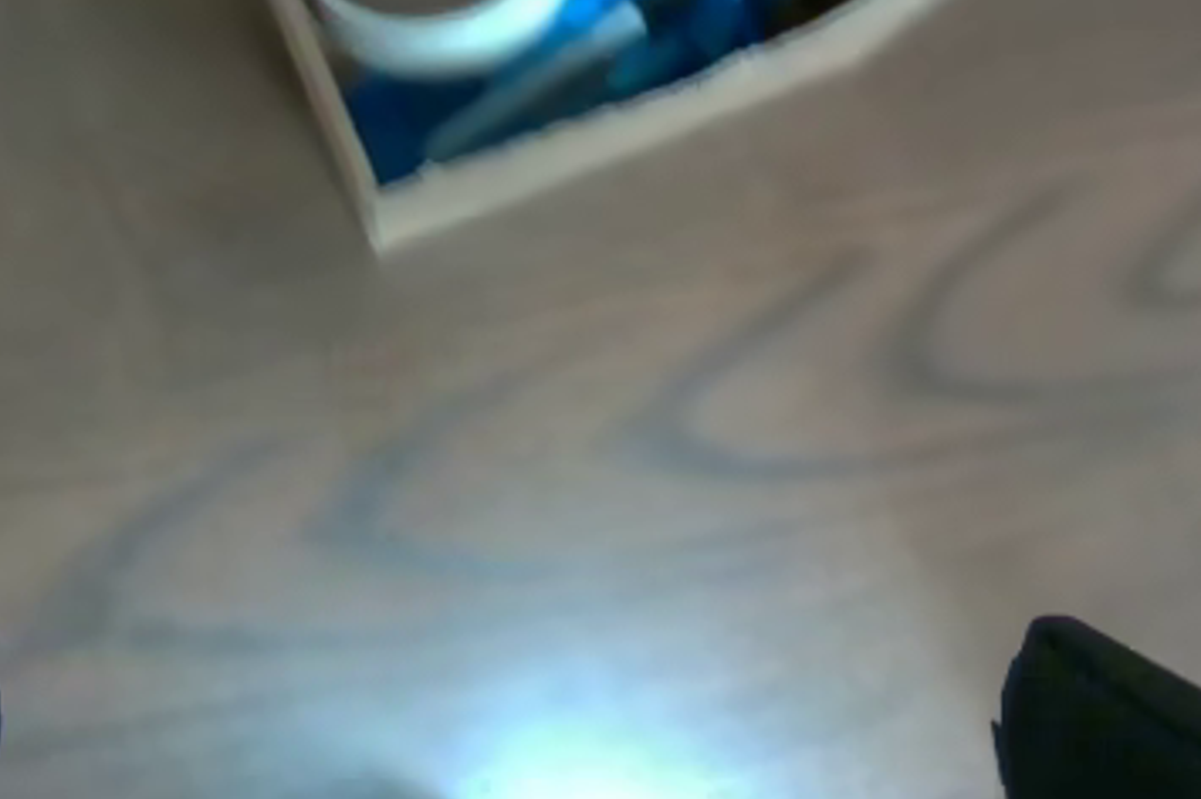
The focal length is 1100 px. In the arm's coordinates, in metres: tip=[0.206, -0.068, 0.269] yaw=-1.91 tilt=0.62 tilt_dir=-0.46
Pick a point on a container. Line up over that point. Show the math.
Container: at (664, 99)
Going straight down, the gripper lands at: (416, 522)
Offset right in the picture ≈ 0.069 m
Offset up in the picture ≈ 0.125 m
Picture right, in the arm's axes = (cos(yaw), sin(yaw)) = (cos(-1.91), sin(-1.91)) = (-0.333, -0.943)
Picture up, in the arm's axes = (-sin(yaw), cos(yaw)) = (0.943, -0.333)
Move = offset right × picture right + offset up × picture up = 0.069 × (-0.333, -0.943) + 0.125 × (0.943, -0.333) = (0.095, -0.107) m
Target = tip + move = (0.206, -0.068) + (0.095, -0.107) = (0.301, -0.175) m
Distance to move = √(0.095² + (-0.107)²) = 0.143 m
Lined up already (within 0.02 m)? 0.143 ≥ 0.02, so no
